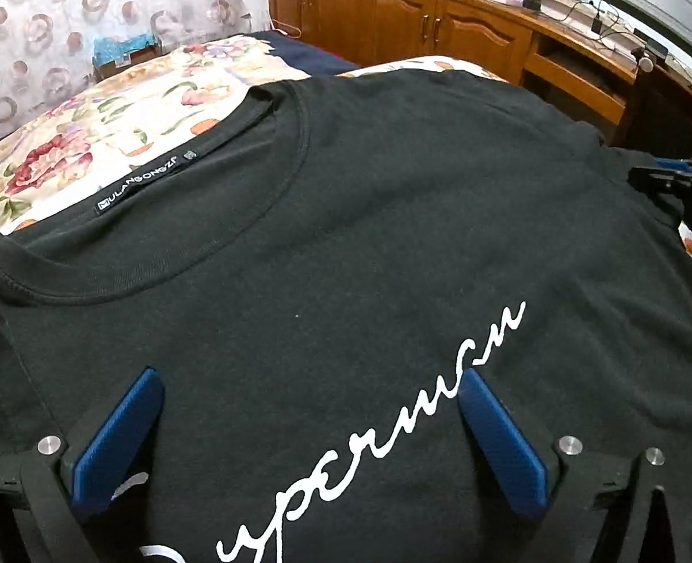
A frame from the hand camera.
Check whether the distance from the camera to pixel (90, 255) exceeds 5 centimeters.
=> Yep.
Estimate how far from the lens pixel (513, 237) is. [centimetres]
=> The depth is 16.0 centimeters.
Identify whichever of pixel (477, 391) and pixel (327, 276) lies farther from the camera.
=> It's pixel (327, 276).
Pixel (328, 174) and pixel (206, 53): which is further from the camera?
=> Probably pixel (206, 53).
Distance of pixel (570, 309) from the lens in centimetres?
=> Somewhere near 14.0 centimeters.
